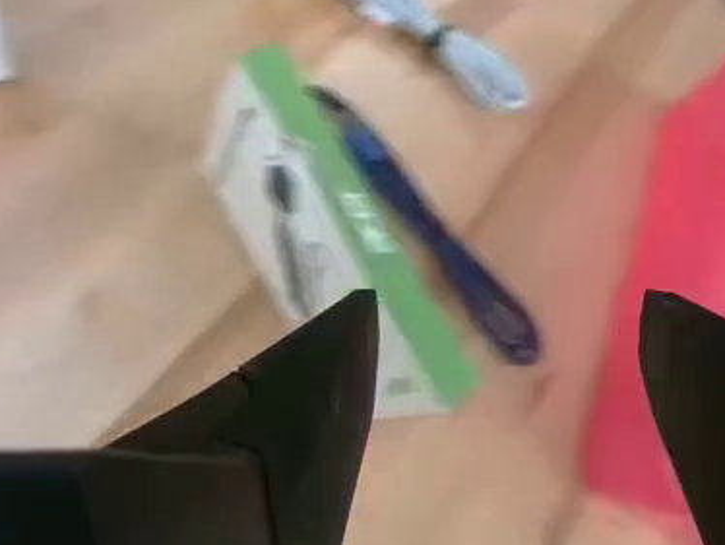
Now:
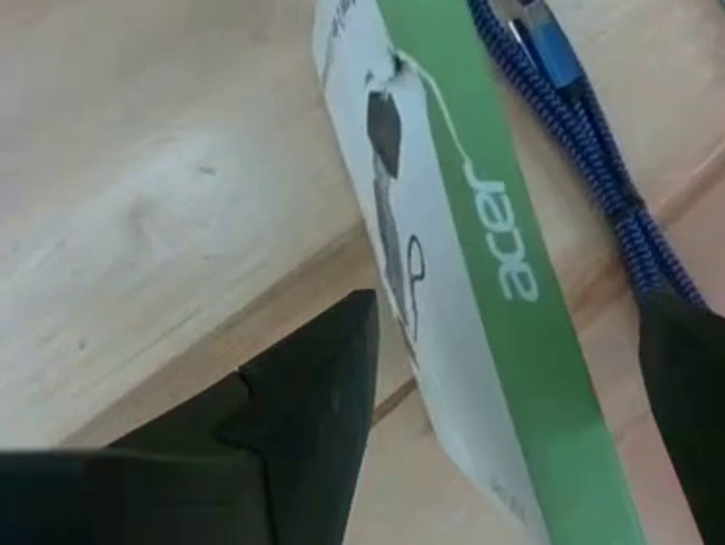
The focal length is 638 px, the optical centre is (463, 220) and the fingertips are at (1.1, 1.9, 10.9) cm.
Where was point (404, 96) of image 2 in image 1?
[295, 163]
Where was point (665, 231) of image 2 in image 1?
[471, 244]
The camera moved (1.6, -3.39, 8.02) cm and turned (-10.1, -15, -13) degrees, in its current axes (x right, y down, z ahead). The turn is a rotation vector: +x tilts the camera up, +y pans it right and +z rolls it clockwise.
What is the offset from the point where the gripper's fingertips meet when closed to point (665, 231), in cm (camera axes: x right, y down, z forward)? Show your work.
Same point in image 1: (471, 244)
Lens distortion: small
With the camera's turn undone = (471, 244) rotated by (10.1, 15, 13) degrees = (650, 151)
Parallax in y = 151 - 231 = -80 px
Pixels from centre = 151 - 220 = -69 px
Depth = (focal length * move down - pixels from centre * move ahead) / parallax = (638 * (-3.39) - (-69) * 8.02) / (-80) = (-2162.82 - (-553.38)) / (-80) = -1609.44 / (-80) = 20.1 cm
Right of the camera = (x - centre x) * depth / focal length = (665 - 463) * 20.1 / 638 = 6.4 cm
Down from the camera = (y - centre y) * depth / focal length = (231 - 220) * 20.1 / 638 = 0.3 cm
From the fingertips = (right, down, depth) - fingertips = (6.4, 0.3, 20.1) - (1.1, 1.9, 10.9) = (5.3, -1.6, 9.2) cm
If I closed now, would that point be between the fingertips? no
